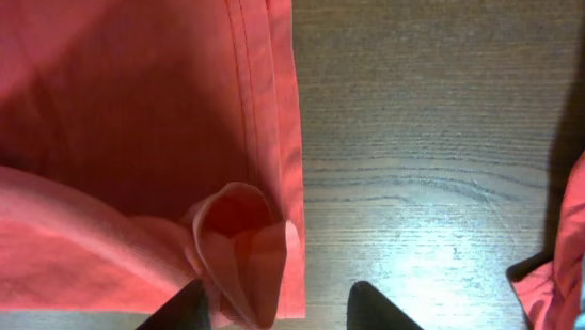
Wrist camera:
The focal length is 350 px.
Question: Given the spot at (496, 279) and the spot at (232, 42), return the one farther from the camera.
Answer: The spot at (496, 279)

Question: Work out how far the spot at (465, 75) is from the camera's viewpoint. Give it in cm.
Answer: 18.3 cm

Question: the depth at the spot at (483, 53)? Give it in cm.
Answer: 17.9 cm

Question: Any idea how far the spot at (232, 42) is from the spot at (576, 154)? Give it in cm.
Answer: 19.7 cm

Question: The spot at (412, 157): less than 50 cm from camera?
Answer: Yes

